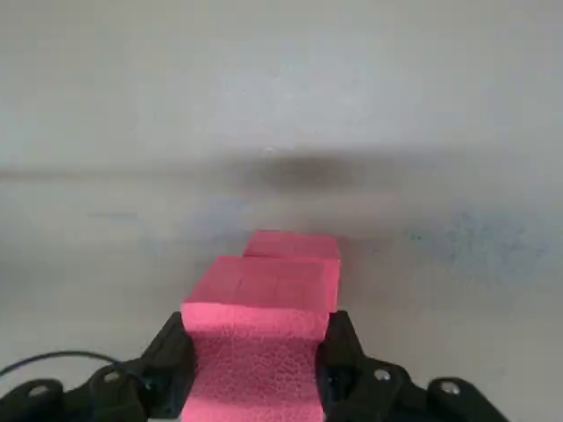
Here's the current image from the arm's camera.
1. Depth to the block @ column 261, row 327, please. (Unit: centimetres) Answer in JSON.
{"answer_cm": 11.9}
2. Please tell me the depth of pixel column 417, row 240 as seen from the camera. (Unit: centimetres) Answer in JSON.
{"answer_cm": 26.5}
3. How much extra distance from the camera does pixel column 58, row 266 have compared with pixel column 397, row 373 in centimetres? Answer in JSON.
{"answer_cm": 19.3}
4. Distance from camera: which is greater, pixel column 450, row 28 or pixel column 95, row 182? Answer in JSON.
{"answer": "pixel column 95, row 182"}
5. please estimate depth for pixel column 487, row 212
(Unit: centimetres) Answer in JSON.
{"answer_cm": 25.8}
